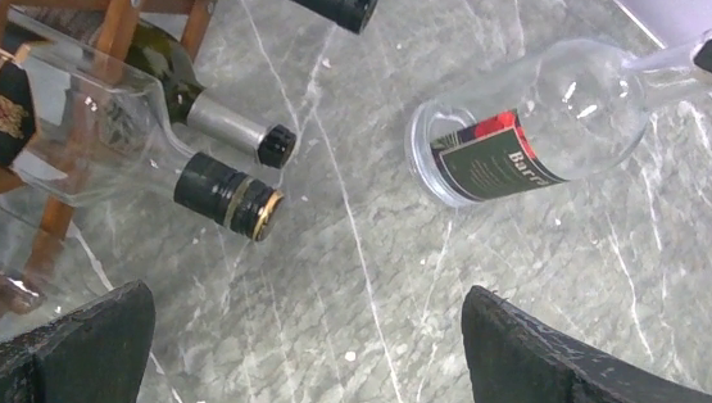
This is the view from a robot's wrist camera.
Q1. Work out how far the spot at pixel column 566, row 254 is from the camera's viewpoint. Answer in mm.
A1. Roughly 481 millimeters.

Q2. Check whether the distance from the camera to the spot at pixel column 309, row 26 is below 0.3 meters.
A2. Nope.

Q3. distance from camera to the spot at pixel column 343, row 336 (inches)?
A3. Roughly 16.1 inches.

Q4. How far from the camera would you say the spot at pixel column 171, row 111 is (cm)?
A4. Estimated at 36.4 centimeters.

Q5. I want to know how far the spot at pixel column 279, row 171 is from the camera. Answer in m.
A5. The camera is 0.458 meters from the spot at pixel column 279, row 171.

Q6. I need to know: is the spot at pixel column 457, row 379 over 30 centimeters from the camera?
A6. Yep.

